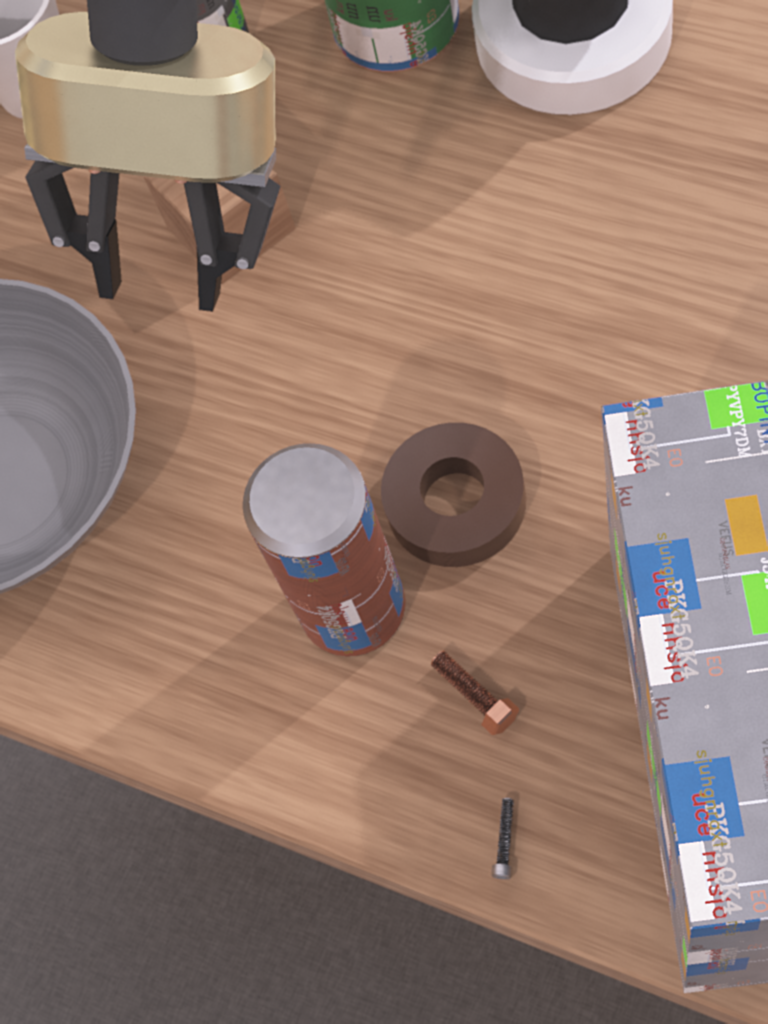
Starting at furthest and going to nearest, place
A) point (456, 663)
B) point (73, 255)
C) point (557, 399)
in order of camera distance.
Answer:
point (73, 255)
point (557, 399)
point (456, 663)

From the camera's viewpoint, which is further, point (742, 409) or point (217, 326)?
point (217, 326)

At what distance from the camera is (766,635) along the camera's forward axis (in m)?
0.630

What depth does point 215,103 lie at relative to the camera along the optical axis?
61.1 cm

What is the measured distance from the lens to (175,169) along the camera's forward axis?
630 millimetres

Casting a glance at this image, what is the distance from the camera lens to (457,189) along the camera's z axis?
3.010 ft

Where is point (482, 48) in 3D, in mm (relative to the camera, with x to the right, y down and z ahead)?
(54, -256, 921)

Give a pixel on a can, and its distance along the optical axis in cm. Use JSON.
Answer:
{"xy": [325, 548], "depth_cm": 69.5}

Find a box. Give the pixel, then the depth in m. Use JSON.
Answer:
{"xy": [699, 657], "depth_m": 0.630}

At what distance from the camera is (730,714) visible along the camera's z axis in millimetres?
619

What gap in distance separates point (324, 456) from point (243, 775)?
0.585ft

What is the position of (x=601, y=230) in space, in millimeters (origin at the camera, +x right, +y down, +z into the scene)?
(116, -151, 893)

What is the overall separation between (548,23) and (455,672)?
357 mm

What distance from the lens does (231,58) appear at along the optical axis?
621 mm

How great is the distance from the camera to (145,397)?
0.892 metres

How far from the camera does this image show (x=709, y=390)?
675mm

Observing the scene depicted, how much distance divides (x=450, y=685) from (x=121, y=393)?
222 mm

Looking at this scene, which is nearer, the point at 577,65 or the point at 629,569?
the point at 629,569

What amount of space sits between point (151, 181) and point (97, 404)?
0.123 m
